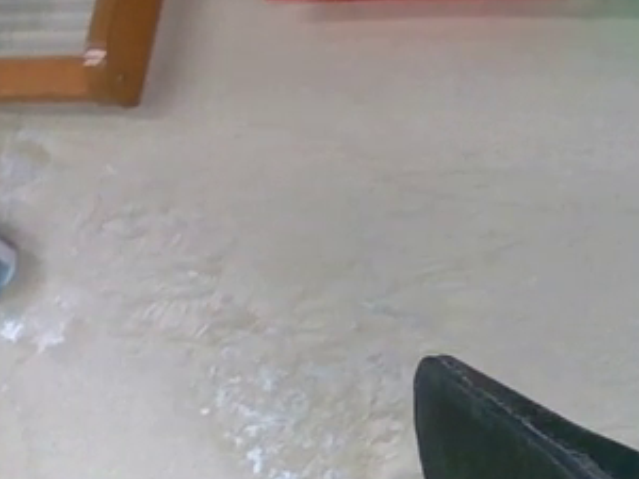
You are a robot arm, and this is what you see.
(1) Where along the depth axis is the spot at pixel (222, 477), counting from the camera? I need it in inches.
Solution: approximately 13.8in
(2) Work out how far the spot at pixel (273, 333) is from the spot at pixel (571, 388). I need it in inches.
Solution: approximately 4.3in
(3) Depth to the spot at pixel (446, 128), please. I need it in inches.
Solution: approximately 15.1in
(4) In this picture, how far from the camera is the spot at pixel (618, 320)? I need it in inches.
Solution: approximately 13.6in
